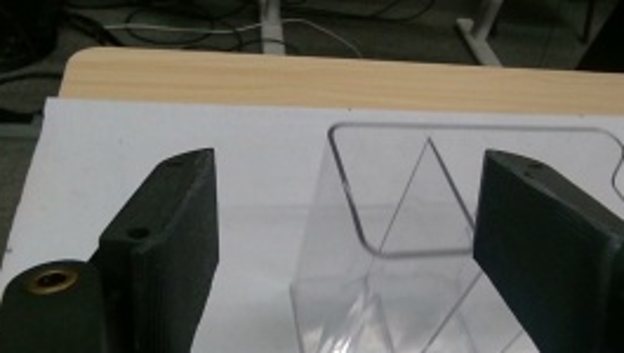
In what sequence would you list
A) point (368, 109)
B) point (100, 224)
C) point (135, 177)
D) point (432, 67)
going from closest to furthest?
point (100, 224) < point (135, 177) < point (368, 109) < point (432, 67)

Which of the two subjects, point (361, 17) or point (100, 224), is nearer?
point (100, 224)

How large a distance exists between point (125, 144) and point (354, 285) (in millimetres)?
193

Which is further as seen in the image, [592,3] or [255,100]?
[592,3]

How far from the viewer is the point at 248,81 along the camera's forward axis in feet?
1.333

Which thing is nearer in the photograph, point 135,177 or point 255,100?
point 135,177

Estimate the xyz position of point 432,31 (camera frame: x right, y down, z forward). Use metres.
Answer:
(0.432, -0.520, 1.841)

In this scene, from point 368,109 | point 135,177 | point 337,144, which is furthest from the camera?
point 368,109

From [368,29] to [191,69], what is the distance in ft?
4.782

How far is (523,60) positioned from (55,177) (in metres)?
1.716

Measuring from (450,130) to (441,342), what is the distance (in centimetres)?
8.8

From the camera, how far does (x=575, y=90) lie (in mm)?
481

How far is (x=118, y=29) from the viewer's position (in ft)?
4.950

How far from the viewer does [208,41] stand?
154.2 centimetres

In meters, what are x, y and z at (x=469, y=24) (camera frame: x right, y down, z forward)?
(0.569, -0.547, 1.843)

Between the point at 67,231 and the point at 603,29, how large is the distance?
1.412 meters

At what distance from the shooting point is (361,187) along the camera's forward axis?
0.215 meters

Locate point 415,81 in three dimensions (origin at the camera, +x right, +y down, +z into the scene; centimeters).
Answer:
(9.0, -8.2, 44.4)

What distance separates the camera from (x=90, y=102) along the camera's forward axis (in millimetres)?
329

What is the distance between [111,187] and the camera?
284mm

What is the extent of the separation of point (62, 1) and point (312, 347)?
156.4 centimetres

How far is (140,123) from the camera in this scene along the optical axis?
32.3 centimetres

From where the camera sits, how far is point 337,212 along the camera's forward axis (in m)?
0.187
